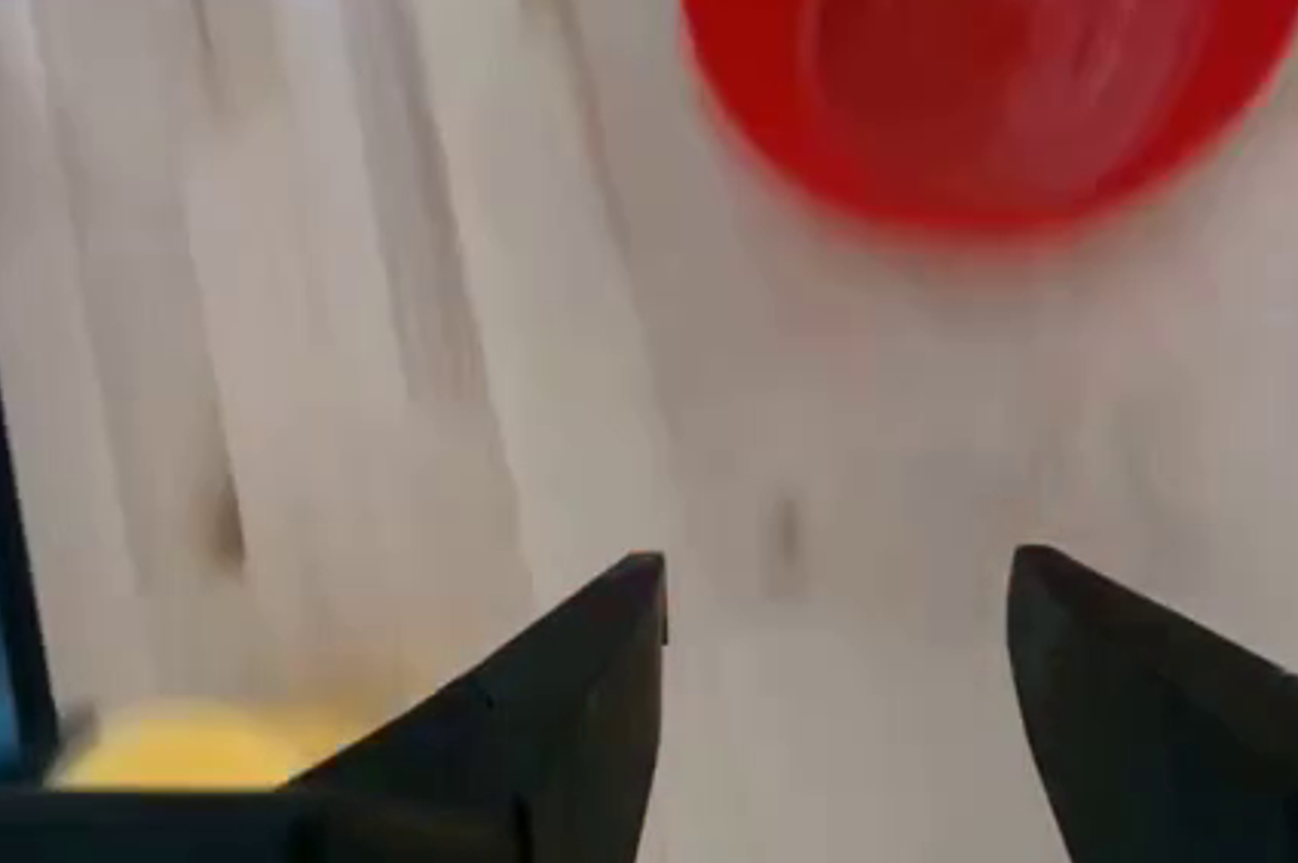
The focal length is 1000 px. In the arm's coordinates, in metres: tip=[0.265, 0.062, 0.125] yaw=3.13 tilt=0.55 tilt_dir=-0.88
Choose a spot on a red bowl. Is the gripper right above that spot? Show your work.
Red bowl: at (990, 32)
Spot straight below the gripper: (982, 529)
Offset right in the image ≈ 0.004 m
Offset up in the image ≈ 0.113 m
Image right, in the arm's axes = (cos(yaw), sin(yaw)) = (cos(3.13), sin(3.13)) = (-1.000, 0.012)
Image up, in the arm's axes = (-sin(yaw), cos(yaw)) = (-0.012, -1.000)
Move = offset right × image right + offset up × image up = 0.004 × (-1.000, 0.012) + 0.113 × (-0.012, -1.000) = (-0.005, -0.113) m
Target = tip + move = (0.265, 0.062) + (-0.005, -0.113) = (0.260, -0.051) m
Length of the move = √((-0.005)² + (-0.113)²) = 0.113 m
Lined up (within 0.02 m)? 0.113 ≥ 0.02, so no
